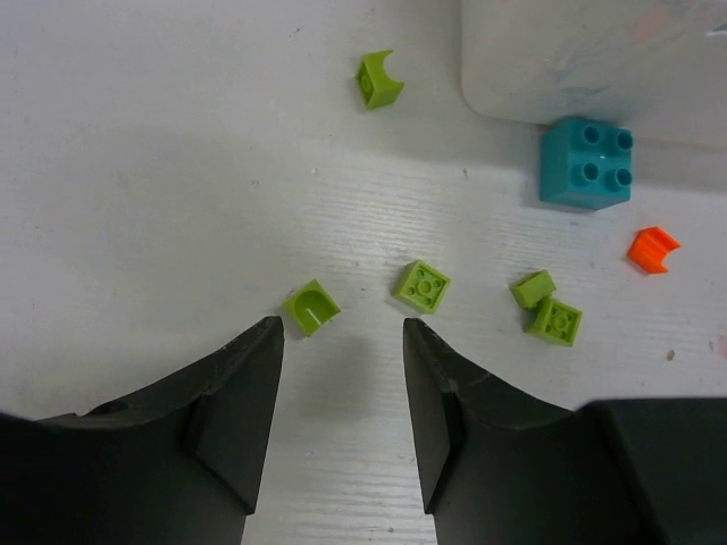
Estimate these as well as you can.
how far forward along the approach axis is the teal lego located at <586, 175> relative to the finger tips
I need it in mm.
69 millimeters.

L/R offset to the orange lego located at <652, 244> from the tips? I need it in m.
0.140 meters right.

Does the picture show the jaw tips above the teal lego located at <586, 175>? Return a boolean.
False.

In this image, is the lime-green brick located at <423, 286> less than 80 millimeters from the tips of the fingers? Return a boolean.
True

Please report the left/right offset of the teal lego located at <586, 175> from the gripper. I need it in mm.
99 millimeters right.

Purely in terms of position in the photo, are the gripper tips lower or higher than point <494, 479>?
Higher.

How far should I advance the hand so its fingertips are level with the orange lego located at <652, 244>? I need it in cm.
6.1 centimeters.

